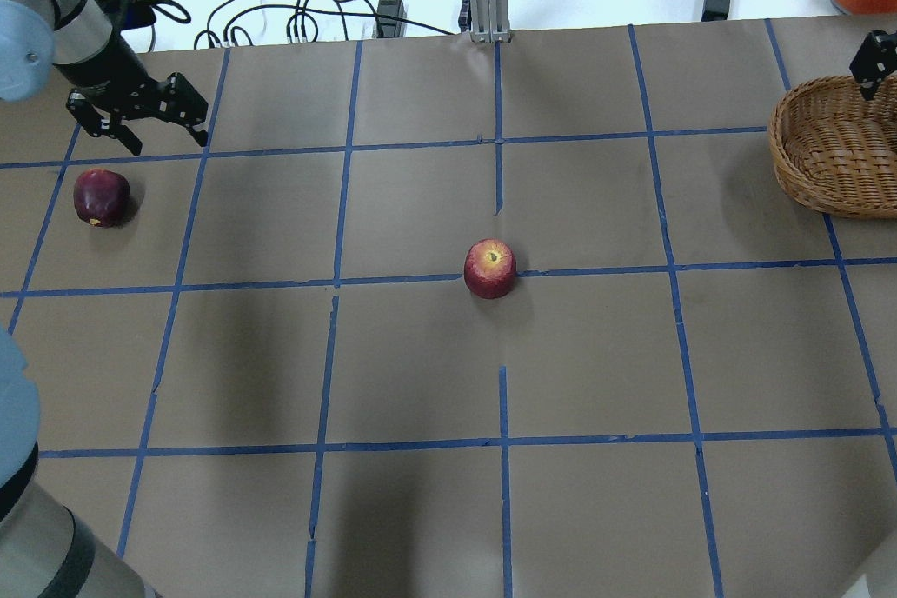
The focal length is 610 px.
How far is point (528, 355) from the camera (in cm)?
83.3
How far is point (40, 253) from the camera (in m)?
0.95
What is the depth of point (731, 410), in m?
0.79
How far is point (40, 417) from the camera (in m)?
0.31
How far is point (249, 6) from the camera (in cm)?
125.9
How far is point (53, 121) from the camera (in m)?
1.05
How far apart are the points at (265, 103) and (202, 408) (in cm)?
52.6
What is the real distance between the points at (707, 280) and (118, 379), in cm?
84.3
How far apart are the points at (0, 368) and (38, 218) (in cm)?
84.4
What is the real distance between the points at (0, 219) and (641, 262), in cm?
102.0
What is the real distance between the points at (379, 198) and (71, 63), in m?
0.42
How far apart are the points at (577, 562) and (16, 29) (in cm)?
75.7
